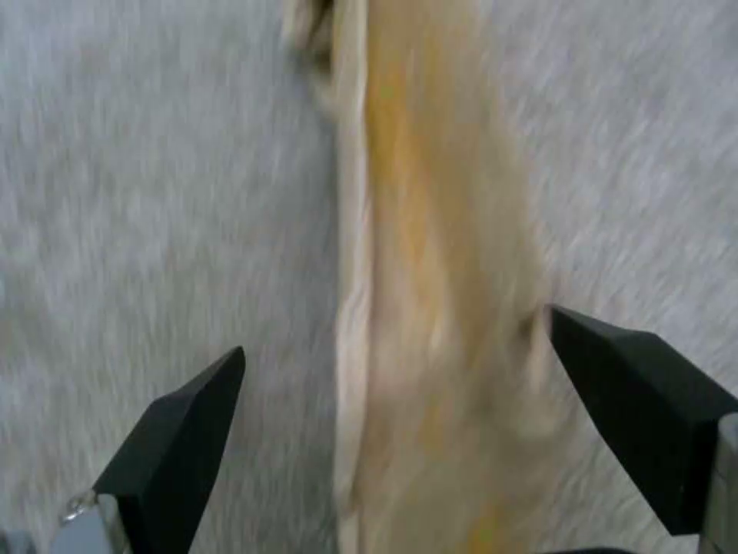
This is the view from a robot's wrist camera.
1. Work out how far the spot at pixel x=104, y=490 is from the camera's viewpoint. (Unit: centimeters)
The distance from the camera to the spot at pixel x=104, y=490 is 7.4 cm.
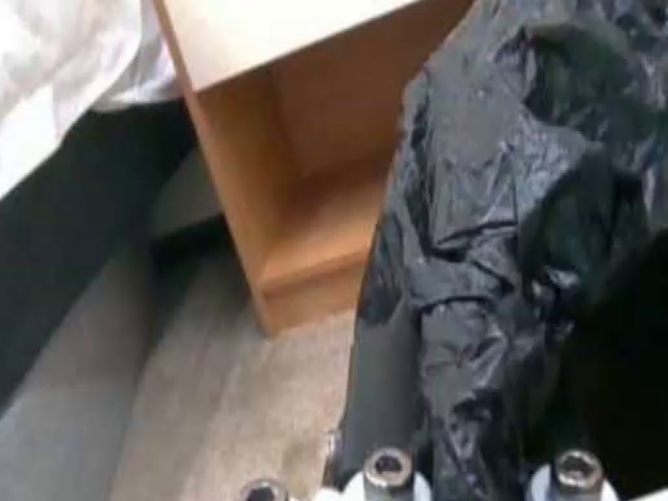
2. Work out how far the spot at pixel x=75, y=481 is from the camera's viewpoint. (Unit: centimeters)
The distance from the camera to the spot at pixel x=75, y=481 is 65.3 cm.
